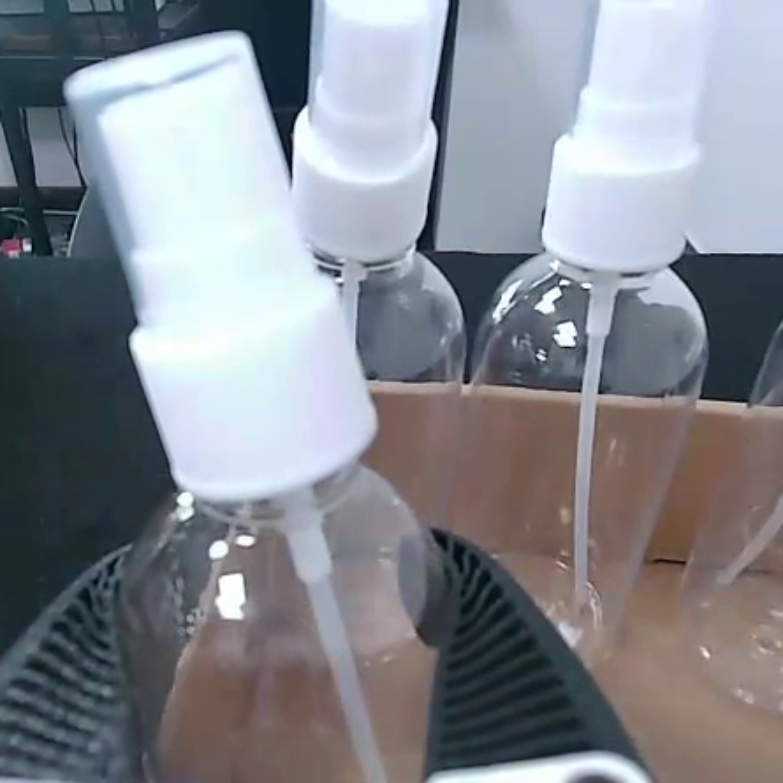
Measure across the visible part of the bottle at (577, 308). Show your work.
Physical size ≈ 3.7 cm
Edges: (503, 285), (706, 349)
Size in pixels = sqrt((706 - 503)^2 + (349 - 285)^2) = 213 px
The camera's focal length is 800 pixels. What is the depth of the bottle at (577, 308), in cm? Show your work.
Depth = focal length * physical size / size in pixels = 800 * 3.7 / 213 = 13.9 cm
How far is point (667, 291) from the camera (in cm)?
13.5
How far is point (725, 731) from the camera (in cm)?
17.1
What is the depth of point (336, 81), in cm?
11.4
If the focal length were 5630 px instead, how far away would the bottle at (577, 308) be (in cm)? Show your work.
Depth = focal length * physical size / size in pixels = 5630 * 3.7 / 213 = 97.8 cm
